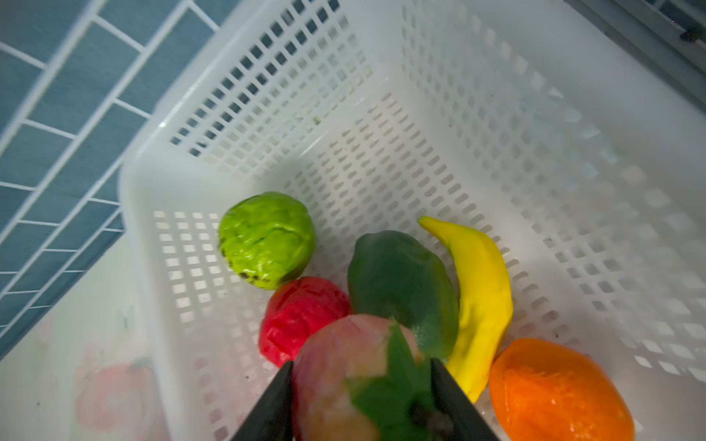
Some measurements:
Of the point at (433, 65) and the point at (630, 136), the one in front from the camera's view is the point at (630, 136).
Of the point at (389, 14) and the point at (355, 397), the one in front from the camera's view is the point at (355, 397).
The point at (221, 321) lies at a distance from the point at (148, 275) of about 58 mm.
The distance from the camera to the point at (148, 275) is 174 mm.
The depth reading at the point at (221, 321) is 186 mm.
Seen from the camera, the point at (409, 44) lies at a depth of 189 mm.
